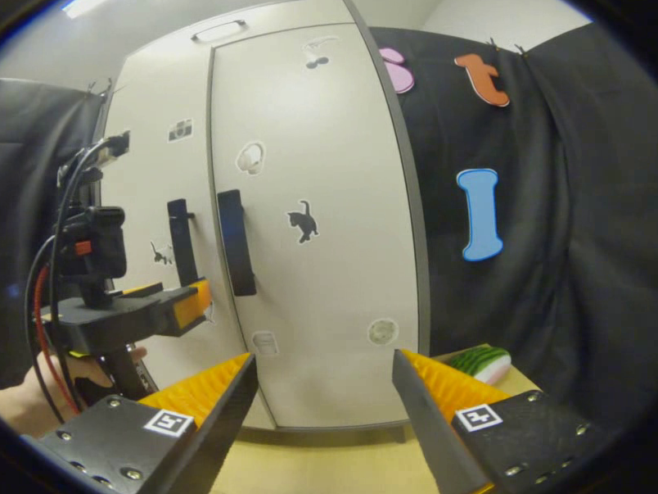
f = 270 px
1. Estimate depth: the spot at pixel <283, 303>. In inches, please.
12.6 inches.
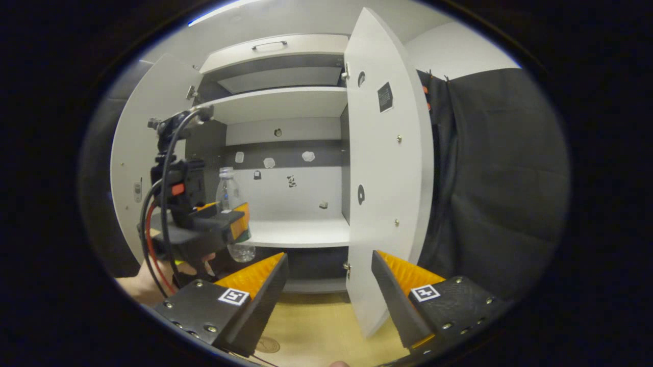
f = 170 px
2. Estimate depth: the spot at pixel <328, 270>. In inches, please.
20.4 inches.
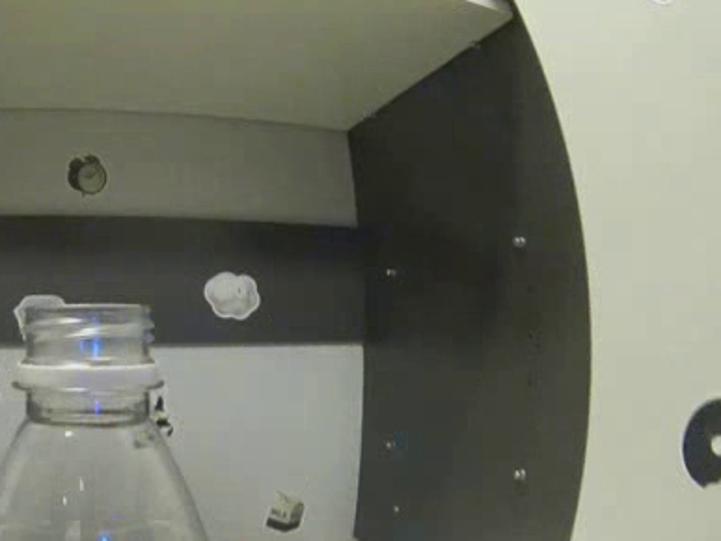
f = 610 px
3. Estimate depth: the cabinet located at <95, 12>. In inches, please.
12.6 inches.
